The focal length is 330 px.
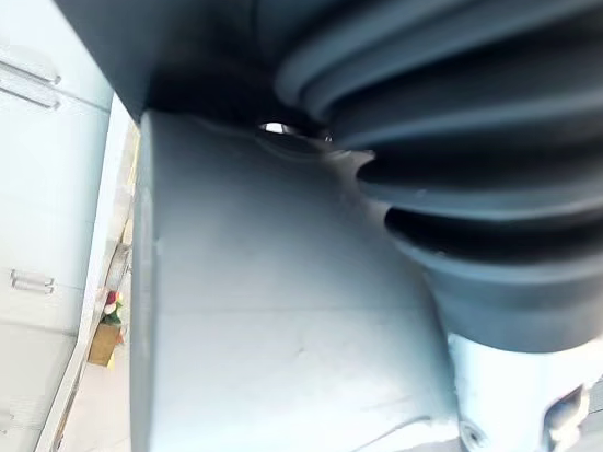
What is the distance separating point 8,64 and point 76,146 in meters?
0.21

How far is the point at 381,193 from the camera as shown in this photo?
6.1cm

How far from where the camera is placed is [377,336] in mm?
72

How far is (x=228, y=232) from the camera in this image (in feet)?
0.23

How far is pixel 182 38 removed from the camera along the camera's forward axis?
0.06m

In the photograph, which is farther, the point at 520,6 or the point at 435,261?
the point at 435,261

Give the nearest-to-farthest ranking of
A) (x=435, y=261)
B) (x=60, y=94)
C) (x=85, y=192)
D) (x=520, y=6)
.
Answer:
(x=520, y=6), (x=435, y=261), (x=60, y=94), (x=85, y=192)

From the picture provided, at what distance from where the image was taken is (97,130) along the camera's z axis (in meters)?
0.83

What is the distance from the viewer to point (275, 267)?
0.07 metres

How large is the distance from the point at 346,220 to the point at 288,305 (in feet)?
0.08

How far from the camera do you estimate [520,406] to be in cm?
6.6

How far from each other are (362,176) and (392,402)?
0.05 meters

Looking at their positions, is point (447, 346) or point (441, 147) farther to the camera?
point (447, 346)

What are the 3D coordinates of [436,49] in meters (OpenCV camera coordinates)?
(0.017, -0.022, 0.043)

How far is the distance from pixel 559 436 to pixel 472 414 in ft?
0.06

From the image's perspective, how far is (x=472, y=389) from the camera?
0.232 ft

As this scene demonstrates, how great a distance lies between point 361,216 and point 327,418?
0.148 feet

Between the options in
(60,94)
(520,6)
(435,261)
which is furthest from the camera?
(60,94)

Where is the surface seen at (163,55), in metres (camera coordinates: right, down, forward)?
(-0.026, -0.032, 0.065)

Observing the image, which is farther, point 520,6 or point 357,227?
point 357,227

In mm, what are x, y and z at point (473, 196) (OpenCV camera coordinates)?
(24, -4, 47)

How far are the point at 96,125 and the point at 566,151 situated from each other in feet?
3.16

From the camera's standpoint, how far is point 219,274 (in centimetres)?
6.5
